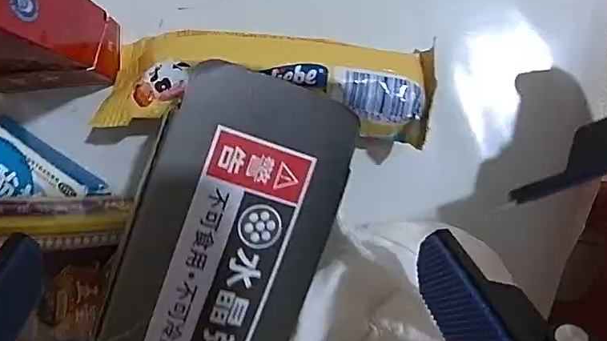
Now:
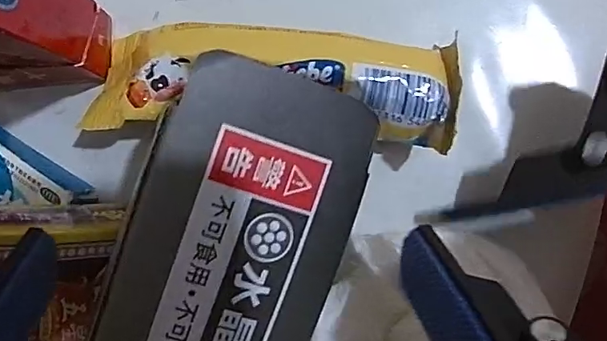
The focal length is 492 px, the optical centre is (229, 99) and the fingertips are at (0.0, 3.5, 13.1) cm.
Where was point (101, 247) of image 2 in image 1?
[112, 235]
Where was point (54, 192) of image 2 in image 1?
[71, 186]
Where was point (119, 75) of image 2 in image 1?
[127, 78]
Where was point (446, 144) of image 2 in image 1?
[420, 140]
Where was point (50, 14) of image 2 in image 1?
[65, 23]
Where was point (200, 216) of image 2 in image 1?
[198, 207]
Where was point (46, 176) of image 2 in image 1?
[63, 171]
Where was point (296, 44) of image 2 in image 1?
[285, 49]
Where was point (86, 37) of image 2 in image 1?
[97, 43]
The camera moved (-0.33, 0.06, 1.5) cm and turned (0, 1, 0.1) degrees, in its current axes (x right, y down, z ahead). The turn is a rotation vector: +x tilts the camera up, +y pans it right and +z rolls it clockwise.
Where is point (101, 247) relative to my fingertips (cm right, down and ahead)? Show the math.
In image 1: (112, 235)
Lens distortion: too large to triangulate
Estimated depth ≈ 12.4 cm
Right of the camera ≈ -3.4 cm
Down from the camera ≈ 4.0 cm
From the fingertips = (right, down, depth) − fingertips = (-3.4, 4.0, 12.4) − (0.0, 3.5, 13.1) = (-3.4, 0.5, -0.7) cm
If I closed now, would that point be between the fingertips? maybe
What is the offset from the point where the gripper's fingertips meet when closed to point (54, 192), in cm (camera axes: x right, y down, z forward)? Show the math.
In image 1: (71, 186)
Lens distortion: small
Corrected for the turn = (71, 186) rotated by (0, -1, -0.1) degrees = (62, 187)
Parallax in x = 62 − 54 = 8 px, too small to triangulate
Estimated depth ≈ 13.9 cm
Right of the camera ≈ -5.2 cm
Down from the camera ≈ 2.8 cm
From the fingertips = (right, down, depth) − fingertips = (-5.2, 2.8, 13.9) − (0.0, 3.5, 13.1) = (-5.2, -0.7, 0.8) cm
If I closed now, would that point be between the fingertips? no
